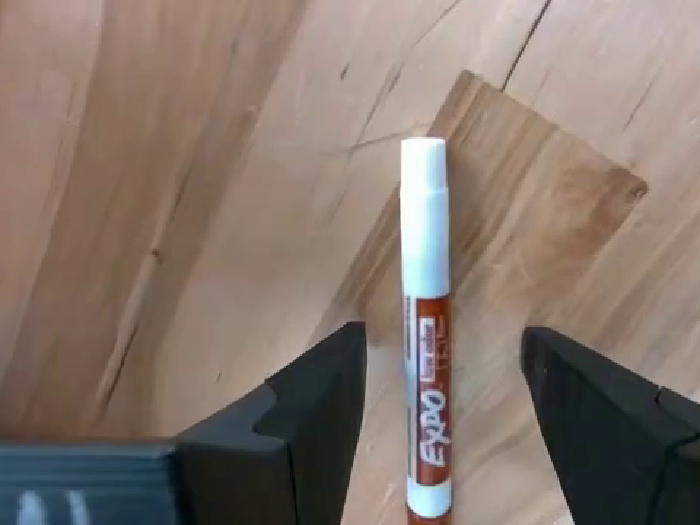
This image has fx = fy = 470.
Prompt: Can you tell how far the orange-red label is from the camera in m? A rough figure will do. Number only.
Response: 0.10

